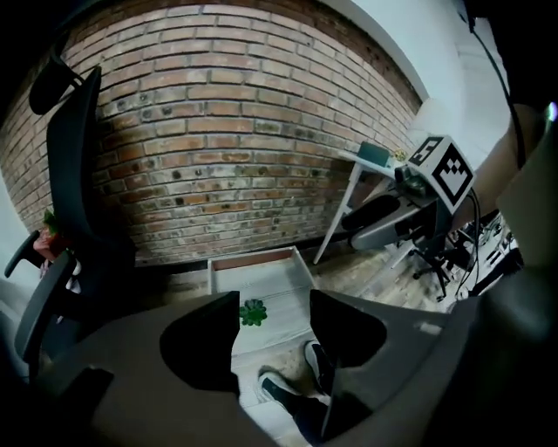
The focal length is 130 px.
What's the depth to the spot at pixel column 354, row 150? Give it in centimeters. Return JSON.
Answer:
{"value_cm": 65.5}
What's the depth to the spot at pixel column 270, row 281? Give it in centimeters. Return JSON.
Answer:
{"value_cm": 44.9}
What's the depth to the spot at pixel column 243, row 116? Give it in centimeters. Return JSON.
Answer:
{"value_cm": 39.4}
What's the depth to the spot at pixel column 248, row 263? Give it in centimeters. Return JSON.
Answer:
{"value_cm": 47.7}
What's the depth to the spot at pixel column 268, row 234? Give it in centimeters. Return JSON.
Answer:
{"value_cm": 82.5}
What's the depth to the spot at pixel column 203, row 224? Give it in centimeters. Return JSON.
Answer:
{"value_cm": 60.7}
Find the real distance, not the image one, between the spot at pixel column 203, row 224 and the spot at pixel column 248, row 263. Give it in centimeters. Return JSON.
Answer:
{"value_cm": 32.4}
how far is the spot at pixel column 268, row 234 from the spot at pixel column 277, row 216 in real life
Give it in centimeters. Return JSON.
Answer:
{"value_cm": 13.8}
